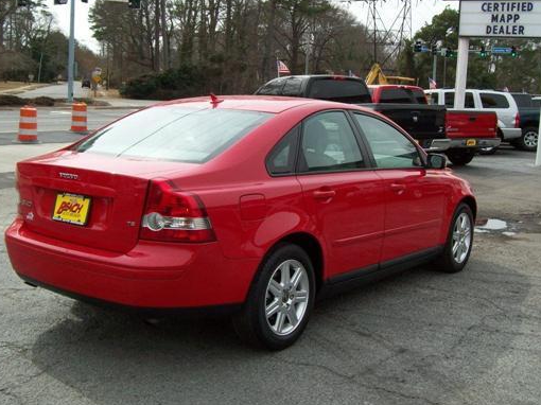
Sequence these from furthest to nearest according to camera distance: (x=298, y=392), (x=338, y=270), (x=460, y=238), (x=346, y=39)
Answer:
(x=346, y=39)
(x=460, y=238)
(x=338, y=270)
(x=298, y=392)

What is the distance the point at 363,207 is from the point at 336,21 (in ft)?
211

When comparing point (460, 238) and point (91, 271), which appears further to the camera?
point (460, 238)

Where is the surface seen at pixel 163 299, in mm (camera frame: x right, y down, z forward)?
(-581, 529, 3667)

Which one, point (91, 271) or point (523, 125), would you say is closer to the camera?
point (91, 271)

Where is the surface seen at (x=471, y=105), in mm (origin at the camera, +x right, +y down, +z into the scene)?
(6217, -3005, 20938)

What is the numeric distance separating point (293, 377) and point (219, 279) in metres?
0.72

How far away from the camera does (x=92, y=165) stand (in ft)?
13.2

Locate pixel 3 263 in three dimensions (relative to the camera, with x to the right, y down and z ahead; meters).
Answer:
(-2.35, 0.54, 5.90)

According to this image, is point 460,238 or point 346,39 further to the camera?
point 346,39

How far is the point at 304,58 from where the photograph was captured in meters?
70.1

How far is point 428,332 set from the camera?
15.6 ft

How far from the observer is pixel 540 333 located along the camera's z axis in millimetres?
4835

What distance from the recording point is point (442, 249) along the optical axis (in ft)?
20.0

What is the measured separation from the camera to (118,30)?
6855 cm

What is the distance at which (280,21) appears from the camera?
198 feet

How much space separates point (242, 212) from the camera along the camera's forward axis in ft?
12.8

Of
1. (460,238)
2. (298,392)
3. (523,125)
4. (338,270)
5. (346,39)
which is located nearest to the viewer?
(298,392)

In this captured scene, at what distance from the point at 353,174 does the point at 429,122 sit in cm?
993

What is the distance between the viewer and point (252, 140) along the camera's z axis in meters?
4.22

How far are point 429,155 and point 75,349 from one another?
3473 mm

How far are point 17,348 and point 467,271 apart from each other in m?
4.22

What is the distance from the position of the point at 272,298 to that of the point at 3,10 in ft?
161
